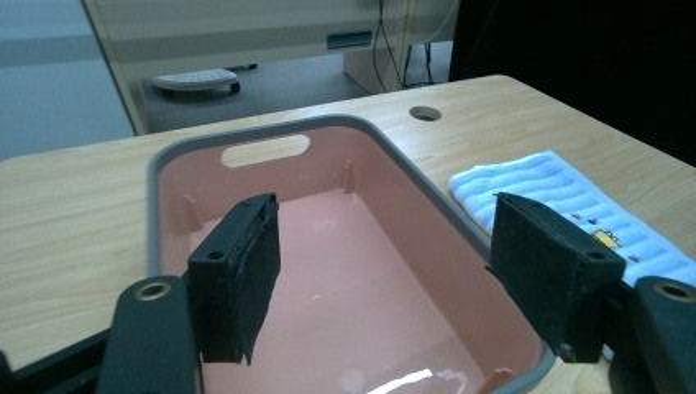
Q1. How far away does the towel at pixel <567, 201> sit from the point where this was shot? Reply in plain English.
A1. Seen from the camera, the towel at pixel <567, 201> lies at a depth of 37.9cm.

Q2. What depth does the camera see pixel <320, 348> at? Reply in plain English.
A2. From where the picture was taken, pixel <320, 348> is about 25.4cm away.

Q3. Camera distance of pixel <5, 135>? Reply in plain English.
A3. Pixel <5, 135> has a depth from the camera of 112.0cm.

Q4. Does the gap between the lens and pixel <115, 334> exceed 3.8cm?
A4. yes

